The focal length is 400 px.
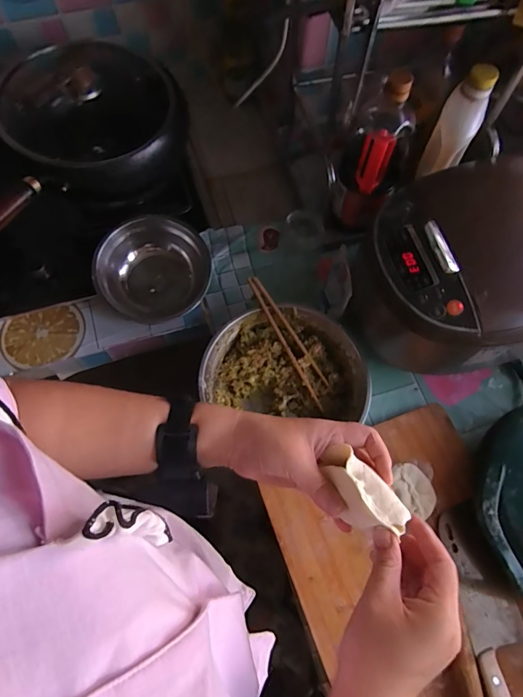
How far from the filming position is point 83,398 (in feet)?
1.190

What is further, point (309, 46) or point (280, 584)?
point (280, 584)

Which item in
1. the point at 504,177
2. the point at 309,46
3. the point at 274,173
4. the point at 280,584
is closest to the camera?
the point at 504,177

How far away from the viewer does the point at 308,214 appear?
62.9cm

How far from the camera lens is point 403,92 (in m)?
0.549

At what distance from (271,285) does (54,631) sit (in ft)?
2.231

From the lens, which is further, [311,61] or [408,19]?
[311,61]

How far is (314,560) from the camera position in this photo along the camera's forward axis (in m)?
0.577

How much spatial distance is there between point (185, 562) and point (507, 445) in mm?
485

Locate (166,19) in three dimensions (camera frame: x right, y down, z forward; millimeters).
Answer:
(-210, -727, 895)

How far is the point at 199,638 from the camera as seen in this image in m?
0.205

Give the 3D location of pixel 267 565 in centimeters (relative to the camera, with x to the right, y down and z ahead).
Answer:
(2.0, 69.7, 129.5)

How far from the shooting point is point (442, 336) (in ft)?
1.681

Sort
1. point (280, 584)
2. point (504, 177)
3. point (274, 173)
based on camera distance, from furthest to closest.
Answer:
point (280, 584) → point (274, 173) → point (504, 177)

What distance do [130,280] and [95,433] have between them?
475mm

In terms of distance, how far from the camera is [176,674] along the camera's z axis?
18.3 cm

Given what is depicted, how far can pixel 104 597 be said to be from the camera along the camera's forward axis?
17.8 cm

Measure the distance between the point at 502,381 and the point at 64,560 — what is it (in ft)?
2.355

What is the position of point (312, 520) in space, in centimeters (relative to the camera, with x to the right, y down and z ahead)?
(7.3, 24.5, 57.6)

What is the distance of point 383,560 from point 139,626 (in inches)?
7.67

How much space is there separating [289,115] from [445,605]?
878mm

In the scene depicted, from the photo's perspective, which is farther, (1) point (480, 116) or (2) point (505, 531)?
(1) point (480, 116)

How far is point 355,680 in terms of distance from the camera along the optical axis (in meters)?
0.269
